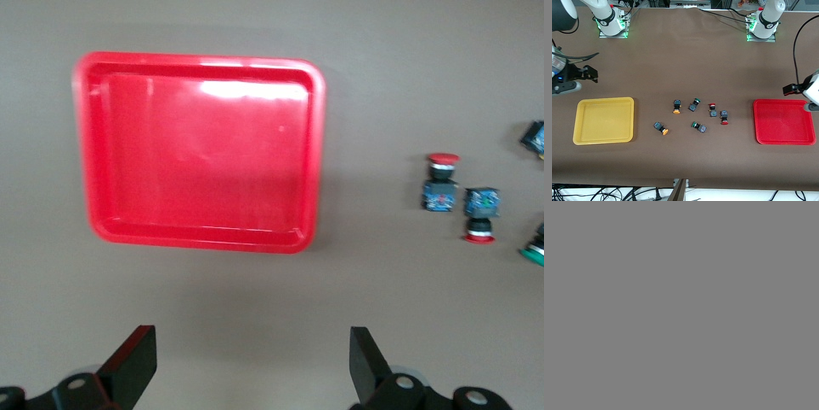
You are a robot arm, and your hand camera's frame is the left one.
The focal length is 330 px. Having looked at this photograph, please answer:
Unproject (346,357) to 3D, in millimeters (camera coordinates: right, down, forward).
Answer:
(121, 250, 553)

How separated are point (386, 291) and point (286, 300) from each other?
0.160 metres

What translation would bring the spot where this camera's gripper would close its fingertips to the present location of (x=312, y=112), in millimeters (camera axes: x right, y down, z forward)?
(60, -190, 273)

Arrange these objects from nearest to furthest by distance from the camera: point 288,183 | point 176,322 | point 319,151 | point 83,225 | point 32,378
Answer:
point 319,151
point 288,183
point 83,225
point 176,322
point 32,378

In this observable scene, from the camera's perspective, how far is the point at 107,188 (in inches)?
19.42

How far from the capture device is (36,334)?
57.3 cm

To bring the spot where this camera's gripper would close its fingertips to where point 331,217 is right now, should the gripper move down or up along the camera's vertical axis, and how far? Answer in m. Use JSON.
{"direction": "up", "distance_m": 0.049}

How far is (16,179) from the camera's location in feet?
1.656

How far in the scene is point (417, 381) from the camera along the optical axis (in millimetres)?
104

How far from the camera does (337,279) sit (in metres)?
0.519

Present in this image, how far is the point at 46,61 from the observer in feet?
1.507

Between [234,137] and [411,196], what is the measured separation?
10.75 inches

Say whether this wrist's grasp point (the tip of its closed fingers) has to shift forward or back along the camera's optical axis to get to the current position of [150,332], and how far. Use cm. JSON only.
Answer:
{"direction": "back", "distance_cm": 1.9}

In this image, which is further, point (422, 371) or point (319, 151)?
point (422, 371)

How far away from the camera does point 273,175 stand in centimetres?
48.2

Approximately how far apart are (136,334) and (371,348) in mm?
97

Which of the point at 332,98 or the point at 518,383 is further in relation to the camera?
the point at 518,383

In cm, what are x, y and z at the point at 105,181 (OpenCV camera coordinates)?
(-25.3, -4.0, 48.8)

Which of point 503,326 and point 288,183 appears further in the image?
point 503,326

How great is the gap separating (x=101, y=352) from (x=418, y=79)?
2.196 feet

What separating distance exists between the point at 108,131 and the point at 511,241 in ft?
2.039

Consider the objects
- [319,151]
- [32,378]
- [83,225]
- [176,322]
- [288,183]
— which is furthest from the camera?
[32,378]

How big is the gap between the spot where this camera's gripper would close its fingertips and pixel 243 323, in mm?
405

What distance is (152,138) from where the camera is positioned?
0.478 metres

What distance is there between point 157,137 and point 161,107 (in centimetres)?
4.2

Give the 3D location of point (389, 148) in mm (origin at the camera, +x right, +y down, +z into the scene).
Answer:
(163, -86, 467)

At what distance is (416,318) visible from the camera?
1.736ft
